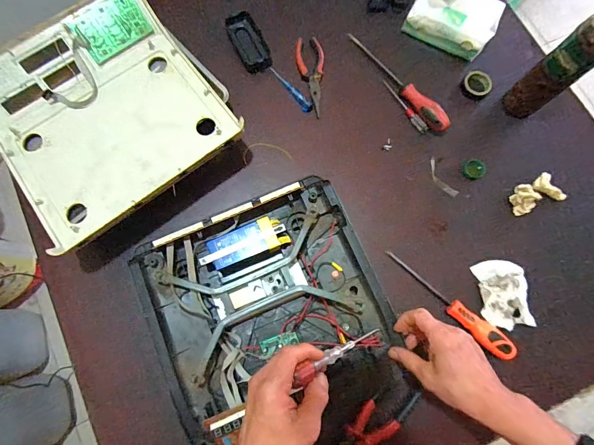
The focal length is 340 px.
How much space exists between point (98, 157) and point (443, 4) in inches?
24.81

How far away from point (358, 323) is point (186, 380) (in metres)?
0.26

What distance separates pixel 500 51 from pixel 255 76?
0.45 metres

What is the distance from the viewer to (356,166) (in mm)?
599

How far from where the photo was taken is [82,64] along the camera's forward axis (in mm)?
564

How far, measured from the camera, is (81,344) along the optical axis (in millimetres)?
493

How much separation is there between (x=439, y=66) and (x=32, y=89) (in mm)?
713

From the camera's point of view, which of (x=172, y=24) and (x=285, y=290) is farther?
(x=172, y=24)

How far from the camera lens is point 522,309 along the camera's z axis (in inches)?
21.18

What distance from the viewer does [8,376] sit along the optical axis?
0.91 m

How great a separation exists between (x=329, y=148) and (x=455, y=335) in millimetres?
345

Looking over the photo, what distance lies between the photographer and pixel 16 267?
1107 millimetres

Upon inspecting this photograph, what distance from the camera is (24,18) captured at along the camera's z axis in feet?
3.47

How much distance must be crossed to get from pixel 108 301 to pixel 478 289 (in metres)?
0.59

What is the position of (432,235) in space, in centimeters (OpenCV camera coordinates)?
(21.7, 2.3, 57.5)

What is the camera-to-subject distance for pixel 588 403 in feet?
3.79

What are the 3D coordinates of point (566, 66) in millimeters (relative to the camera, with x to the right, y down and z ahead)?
(377, -219, 518)

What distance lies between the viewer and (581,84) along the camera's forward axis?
144.9cm

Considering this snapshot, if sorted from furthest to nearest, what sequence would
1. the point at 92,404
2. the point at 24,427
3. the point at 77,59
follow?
the point at 24,427 → the point at 77,59 → the point at 92,404

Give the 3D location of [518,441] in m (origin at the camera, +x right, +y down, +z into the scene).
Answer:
(0.229, 0.228, 0.371)

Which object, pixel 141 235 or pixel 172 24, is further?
pixel 172 24

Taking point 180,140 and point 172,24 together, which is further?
point 172,24

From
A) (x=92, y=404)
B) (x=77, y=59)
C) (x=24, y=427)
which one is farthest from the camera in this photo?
(x=24, y=427)
